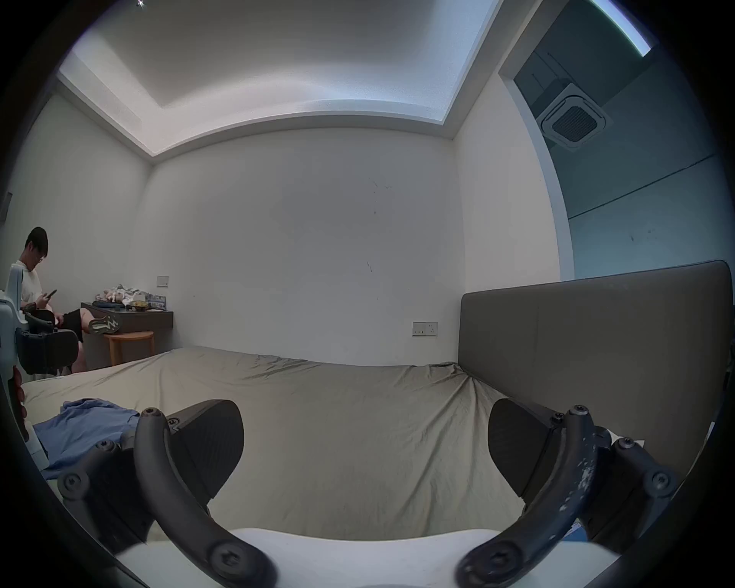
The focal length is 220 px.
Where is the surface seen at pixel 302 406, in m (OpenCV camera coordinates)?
(-0.251, 0.430, 0.743)

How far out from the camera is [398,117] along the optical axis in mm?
1358

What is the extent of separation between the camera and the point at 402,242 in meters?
1.45

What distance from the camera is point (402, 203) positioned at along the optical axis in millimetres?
1468

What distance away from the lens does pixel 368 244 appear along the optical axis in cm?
144.4

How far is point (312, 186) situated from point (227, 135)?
112.2 cm

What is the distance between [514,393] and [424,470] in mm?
590

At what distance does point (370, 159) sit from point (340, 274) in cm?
93.8

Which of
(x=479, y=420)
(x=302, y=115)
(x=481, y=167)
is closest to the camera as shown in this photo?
(x=479, y=420)

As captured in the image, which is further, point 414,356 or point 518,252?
point 414,356

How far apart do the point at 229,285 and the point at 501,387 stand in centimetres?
180.0

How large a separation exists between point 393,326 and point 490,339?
2.065 ft

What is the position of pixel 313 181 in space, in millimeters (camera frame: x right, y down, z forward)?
(-405, -843, 1447)

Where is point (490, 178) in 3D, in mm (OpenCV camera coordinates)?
(748, -709, 1066)

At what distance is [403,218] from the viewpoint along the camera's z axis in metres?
1.46

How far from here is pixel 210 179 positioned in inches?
55.30

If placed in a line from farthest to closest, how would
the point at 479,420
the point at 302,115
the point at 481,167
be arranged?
the point at 302,115 → the point at 481,167 → the point at 479,420

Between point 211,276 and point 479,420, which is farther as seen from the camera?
point 211,276

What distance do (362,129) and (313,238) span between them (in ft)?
3.46

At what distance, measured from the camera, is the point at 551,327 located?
1.910ft

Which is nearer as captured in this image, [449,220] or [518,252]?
[518,252]

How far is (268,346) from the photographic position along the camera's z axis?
1379 mm

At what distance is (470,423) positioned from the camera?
0.61 metres
